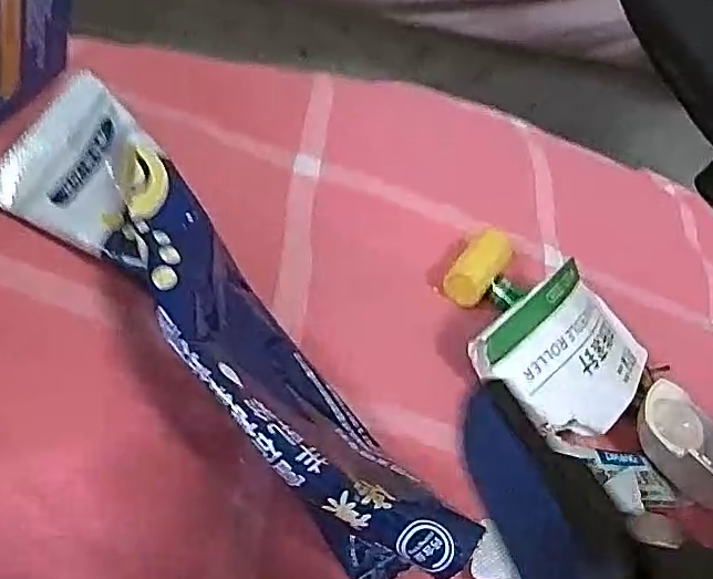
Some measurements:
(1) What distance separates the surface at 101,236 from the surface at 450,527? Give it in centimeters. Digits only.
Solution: 11.0
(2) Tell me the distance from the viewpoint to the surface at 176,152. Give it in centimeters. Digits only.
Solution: 22.4
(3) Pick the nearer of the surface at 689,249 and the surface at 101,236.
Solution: surface at 101,236
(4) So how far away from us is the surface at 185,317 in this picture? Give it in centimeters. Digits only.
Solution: 14.0
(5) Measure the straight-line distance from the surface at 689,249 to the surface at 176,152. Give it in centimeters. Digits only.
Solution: 25.7
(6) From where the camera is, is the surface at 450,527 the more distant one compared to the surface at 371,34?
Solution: no
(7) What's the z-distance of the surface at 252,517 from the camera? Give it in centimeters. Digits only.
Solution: 14.3
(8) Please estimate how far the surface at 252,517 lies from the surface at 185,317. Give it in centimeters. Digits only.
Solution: 4.7
